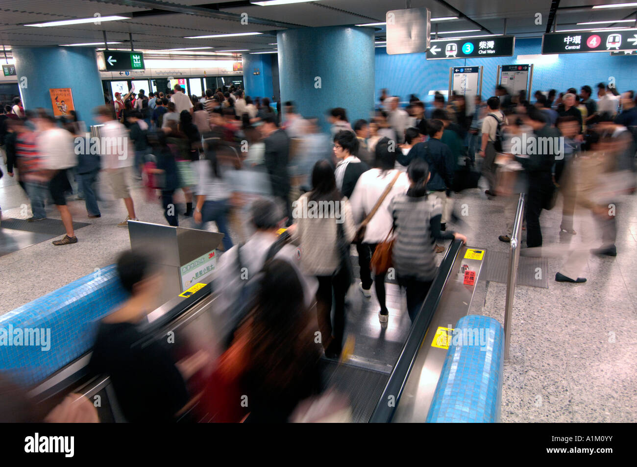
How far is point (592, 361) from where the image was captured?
11.1 ft

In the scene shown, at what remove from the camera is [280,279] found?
6.73 feet

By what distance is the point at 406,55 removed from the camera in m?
17.5

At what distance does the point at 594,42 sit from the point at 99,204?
391 inches

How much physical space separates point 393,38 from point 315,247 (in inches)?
182

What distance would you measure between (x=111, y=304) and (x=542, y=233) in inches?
216

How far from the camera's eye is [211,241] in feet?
14.7

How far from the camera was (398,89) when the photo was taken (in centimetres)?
1833

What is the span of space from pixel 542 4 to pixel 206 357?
27.0ft

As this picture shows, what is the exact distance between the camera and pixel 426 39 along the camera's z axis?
6262 mm

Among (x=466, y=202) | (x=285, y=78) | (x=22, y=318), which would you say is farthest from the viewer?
(x=285, y=78)

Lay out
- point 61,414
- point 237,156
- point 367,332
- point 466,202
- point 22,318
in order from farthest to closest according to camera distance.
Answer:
point 466,202 → point 237,156 → point 367,332 → point 22,318 → point 61,414

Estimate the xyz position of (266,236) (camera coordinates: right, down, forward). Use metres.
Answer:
(-0.31, 0.02, 2.54)

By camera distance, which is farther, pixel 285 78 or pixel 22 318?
pixel 285 78

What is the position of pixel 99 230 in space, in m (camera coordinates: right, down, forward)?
(-3.50, -0.05, 6.91)

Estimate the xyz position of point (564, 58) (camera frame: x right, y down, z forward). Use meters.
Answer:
(8.94, -6.37, 15.73)

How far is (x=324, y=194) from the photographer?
3.09 m

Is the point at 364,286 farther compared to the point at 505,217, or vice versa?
the point at 505,217

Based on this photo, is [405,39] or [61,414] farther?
[405,39]

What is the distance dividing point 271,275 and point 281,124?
287 inches

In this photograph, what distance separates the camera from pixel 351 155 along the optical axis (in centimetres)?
432

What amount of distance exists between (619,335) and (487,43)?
6.99 m

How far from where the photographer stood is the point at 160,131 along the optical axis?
560cm
